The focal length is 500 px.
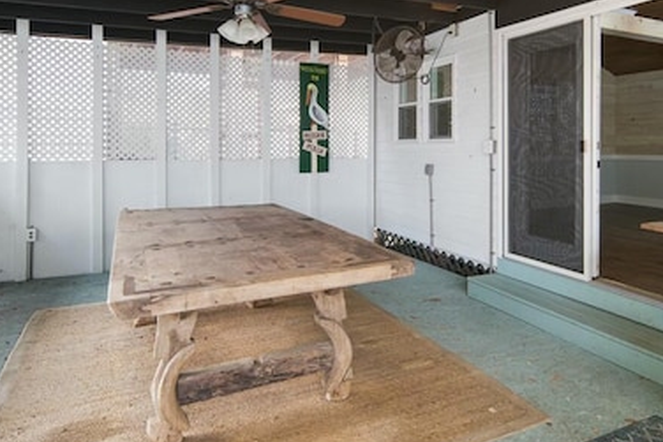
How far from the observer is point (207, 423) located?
2616mm

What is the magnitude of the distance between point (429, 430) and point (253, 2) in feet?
8.78

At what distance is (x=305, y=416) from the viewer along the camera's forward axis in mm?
2607

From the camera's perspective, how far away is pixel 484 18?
4.50m

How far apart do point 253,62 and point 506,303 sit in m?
3.93

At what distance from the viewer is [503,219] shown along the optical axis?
4461 millimetres

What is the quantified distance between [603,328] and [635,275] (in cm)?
114

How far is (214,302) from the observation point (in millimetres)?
2037

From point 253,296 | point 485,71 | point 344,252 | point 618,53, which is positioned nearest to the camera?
point 253,296

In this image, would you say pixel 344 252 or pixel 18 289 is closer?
pixel 344 252

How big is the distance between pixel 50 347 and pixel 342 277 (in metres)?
2.36

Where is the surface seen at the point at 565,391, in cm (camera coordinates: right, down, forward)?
(126, 91, 267)

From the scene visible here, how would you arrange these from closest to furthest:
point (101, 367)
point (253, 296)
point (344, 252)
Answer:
point (253, 296) → point (344, 252) → point (101, 367)

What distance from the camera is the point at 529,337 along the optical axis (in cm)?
343

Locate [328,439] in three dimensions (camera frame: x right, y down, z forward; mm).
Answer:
(7, 974, 2398)

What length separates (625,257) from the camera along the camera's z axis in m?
4.62

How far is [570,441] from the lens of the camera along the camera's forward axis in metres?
2.24

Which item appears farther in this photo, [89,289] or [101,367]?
[89,289]

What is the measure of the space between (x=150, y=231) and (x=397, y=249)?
362cm

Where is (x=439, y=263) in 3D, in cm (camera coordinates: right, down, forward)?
(121, 45, 545)

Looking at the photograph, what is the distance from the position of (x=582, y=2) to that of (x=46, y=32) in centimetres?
503

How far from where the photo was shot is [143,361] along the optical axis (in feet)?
10.9
